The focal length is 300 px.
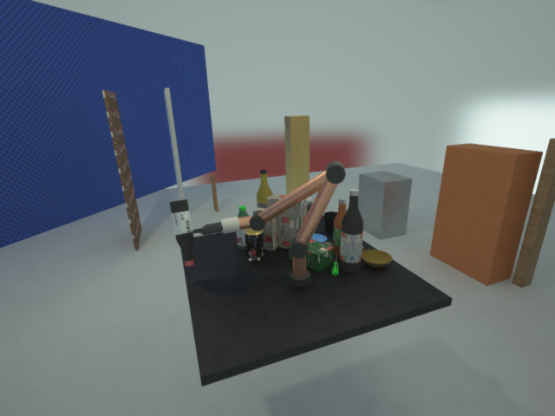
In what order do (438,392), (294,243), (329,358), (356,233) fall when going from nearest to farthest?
1. (294,243)
2. (356,233)
3. (438,392)
4. (329,358)

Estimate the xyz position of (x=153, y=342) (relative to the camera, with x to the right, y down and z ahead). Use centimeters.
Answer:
(-76.2, 83.1, 185.1)

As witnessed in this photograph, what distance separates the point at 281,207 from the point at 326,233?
0.49m

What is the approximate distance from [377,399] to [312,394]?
0.31 metres

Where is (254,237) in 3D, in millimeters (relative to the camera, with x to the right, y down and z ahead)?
(-90, 117, 1178)

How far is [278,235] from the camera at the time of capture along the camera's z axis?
1.29 m

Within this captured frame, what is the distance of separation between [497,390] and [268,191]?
1.50m

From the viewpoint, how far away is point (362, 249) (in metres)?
1.21

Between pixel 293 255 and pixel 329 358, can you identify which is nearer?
pixel 293 255

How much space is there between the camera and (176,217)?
3.364 ft

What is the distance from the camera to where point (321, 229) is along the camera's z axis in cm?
147.3

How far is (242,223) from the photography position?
3.472 feet

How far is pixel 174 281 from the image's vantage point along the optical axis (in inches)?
98.35

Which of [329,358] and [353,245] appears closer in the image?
[353,245]

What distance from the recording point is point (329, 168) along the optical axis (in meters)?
0.87

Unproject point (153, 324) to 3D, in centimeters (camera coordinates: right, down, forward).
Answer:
(-83.2, 77.9, 200.7)

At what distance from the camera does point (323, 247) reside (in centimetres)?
113.8

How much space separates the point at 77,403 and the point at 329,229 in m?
1.51

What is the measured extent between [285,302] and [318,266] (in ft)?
0.70

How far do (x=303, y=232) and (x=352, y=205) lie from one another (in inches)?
8.21

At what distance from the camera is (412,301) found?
92.7 centimetres

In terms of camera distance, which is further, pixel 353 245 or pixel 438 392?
pixel 438 392

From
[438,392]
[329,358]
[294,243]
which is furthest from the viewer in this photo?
[329,358]
